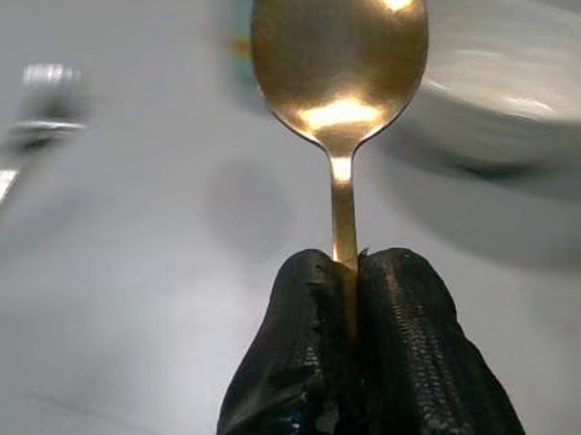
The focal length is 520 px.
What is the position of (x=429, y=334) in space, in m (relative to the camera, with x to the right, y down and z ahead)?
(0.018, 0.016, 0.068)

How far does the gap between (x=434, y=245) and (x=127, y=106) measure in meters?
0.21

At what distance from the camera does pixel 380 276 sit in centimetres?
8.5

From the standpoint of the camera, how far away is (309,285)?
79 millimetres

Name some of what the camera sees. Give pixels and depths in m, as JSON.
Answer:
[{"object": "white bowl", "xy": [536, 71], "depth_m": 0.318}]

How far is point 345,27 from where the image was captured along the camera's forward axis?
0.12 m

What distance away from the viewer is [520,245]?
25.6 centimetres

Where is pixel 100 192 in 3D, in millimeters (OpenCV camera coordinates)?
(-98, -13, 275)

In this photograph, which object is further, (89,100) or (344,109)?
(89,100)

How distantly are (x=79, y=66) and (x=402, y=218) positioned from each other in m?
0.25

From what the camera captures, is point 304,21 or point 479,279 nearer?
point 304,21

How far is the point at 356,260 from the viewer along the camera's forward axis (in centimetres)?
10.7

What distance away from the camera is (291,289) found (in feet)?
0.26

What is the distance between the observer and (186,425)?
0.19 metres

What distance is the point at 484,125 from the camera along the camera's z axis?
246 mm

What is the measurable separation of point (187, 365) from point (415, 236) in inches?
4.93

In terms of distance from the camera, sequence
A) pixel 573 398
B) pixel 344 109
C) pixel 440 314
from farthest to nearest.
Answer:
1. pixel 573 398
2. pixel 344 109
3. pixel 440 314

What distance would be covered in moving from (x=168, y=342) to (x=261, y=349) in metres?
0.15
